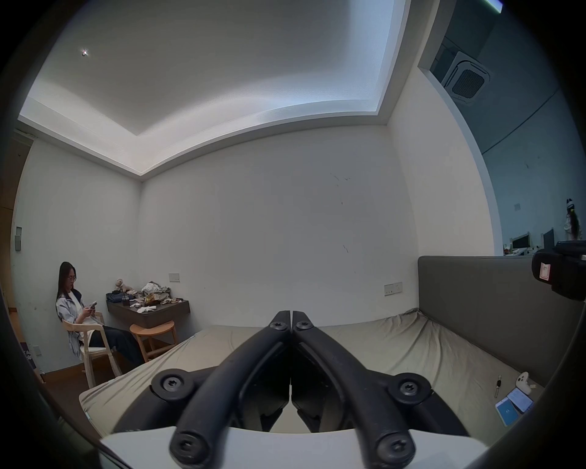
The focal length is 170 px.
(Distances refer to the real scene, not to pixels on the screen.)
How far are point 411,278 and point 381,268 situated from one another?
0.320 metres

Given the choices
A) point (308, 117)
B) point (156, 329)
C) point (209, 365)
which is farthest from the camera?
point (308, 117)

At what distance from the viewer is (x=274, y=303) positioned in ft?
4.663

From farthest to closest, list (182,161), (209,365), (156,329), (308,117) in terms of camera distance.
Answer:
(182,161)
(308,117)
(156,329)
(209,365)

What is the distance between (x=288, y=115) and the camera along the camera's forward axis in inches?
59.50

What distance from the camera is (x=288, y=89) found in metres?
1.476

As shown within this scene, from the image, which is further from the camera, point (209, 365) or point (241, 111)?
point (241, 111)

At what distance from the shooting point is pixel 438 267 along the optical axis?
0.932 m

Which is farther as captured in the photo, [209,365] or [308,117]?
[308,117]

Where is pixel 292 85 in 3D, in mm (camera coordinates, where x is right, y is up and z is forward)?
(-8, 1618, 1424)

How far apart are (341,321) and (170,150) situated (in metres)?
2.727

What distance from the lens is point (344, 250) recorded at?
1384mm

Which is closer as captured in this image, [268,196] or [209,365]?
[209,365]

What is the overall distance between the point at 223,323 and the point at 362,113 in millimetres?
2470

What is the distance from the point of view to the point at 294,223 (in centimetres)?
146.4

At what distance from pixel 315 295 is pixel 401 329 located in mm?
748

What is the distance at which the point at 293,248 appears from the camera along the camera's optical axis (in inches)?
56.84

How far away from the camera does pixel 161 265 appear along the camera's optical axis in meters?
1.645

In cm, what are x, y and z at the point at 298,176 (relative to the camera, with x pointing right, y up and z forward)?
(5.1, 52.3, 150.2)

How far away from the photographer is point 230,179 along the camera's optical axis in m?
1.603

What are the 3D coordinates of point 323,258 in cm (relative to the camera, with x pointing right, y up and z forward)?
(24.9, -18.8, 140.1)

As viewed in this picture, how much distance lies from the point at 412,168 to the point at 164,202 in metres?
2.647

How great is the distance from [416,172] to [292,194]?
43.32 inches
